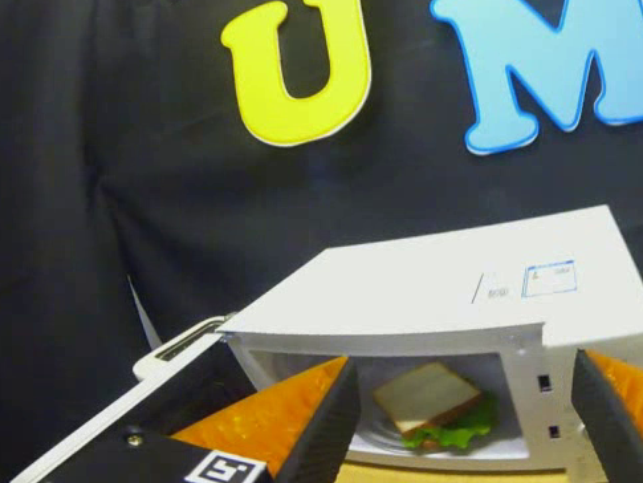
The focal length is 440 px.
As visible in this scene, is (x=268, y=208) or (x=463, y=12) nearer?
(x=463, y=12)

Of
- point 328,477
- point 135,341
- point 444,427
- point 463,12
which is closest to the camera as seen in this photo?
point 328,477

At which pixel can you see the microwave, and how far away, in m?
(459,297), 0.348 m

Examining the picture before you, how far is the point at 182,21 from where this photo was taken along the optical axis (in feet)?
2.455

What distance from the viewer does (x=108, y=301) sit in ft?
2.850

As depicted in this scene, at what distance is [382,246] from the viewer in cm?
58.8

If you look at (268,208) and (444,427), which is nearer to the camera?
(444,427)

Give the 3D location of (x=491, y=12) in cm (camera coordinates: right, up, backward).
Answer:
(22.7, 37.8, -49.7)

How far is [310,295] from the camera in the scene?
471 mm

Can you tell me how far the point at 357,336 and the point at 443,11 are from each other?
0.530m

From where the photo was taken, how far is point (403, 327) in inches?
13.03

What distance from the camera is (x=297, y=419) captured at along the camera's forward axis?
0.118m

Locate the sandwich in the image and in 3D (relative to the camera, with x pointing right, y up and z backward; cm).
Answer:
[434,406], at (10.7, -20.7, -42.1)

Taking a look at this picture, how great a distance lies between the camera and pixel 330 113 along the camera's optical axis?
64.3cm

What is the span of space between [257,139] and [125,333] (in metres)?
0.580

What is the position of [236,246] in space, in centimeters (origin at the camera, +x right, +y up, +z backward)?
(-16.8, -1.4, -82.3)

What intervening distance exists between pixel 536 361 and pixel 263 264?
59.1 cm

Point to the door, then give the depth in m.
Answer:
[141,414], 0.317 m

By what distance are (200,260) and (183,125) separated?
0.310 metres

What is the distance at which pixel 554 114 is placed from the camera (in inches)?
19.63
